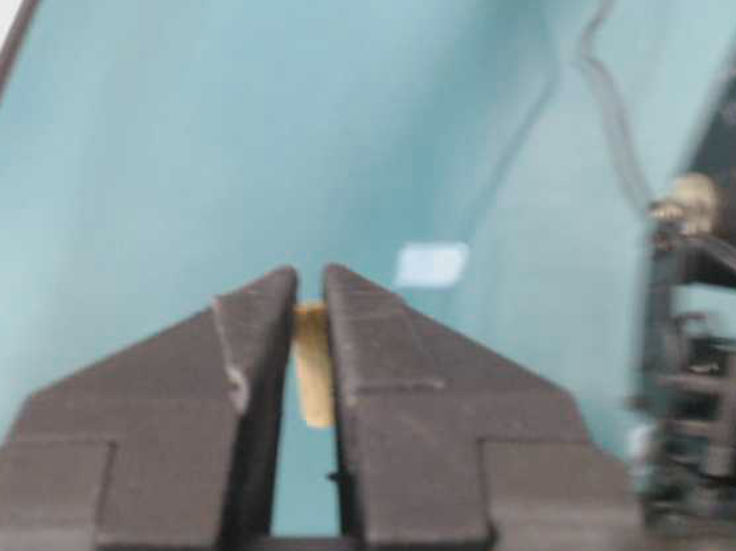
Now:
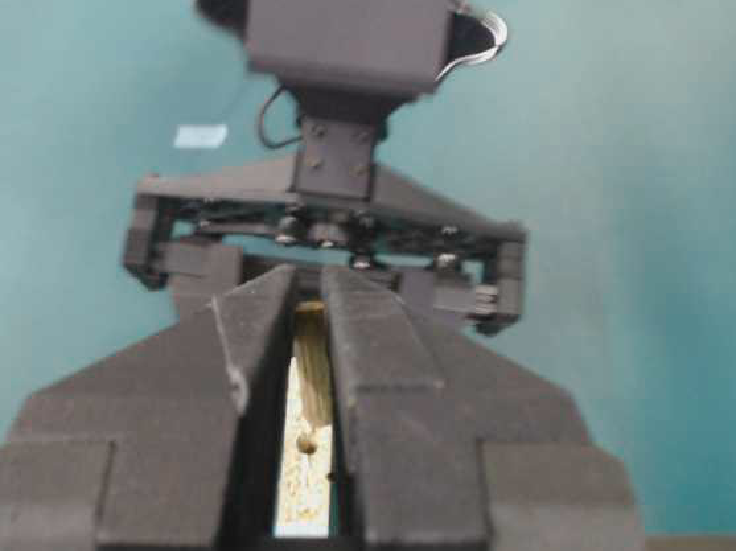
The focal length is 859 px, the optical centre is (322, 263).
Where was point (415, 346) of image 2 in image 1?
on the gripper
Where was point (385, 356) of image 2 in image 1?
on the gripper
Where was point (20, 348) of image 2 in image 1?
out of view
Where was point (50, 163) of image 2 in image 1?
hidden
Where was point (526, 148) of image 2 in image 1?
out of view
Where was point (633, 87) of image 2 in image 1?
out of view
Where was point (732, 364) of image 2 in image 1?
out of view
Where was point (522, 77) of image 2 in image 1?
out of view
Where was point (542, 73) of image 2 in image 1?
out of view
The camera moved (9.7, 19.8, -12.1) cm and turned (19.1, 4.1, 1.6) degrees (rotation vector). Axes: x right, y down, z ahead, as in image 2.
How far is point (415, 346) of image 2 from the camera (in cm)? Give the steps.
Match in image 1: it moves with the camera, so can't triangulate
Depth by eye ≈ 10.6 cm
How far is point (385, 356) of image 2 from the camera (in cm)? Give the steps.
Match in image 1: it moves with the camera, so can't triangulate
Depth by eye ≈ 10.4 cm
